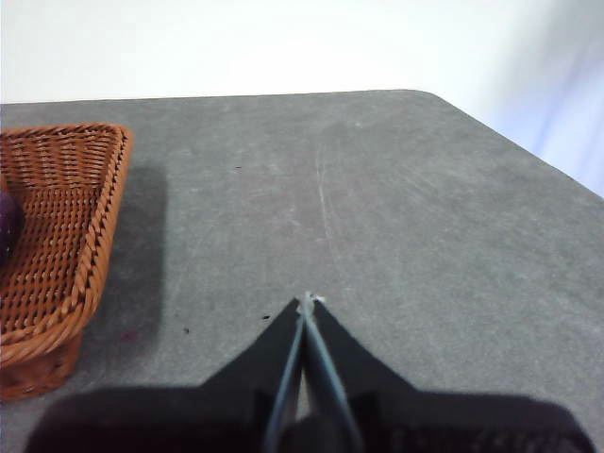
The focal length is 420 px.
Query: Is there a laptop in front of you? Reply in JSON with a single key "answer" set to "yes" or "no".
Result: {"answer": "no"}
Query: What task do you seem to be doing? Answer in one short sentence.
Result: I may be putting things into a basket or taking them out, but this one picture doesn't make it certain.
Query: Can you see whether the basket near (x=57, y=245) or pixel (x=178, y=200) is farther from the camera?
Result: pixel (x=178, y=200)
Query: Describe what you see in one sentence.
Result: A brown woven basket with something dark purple inside it sits at the left of a mostly bare, dark grey surface, with a pale background behind and my blurry dark gripper at the bottom.
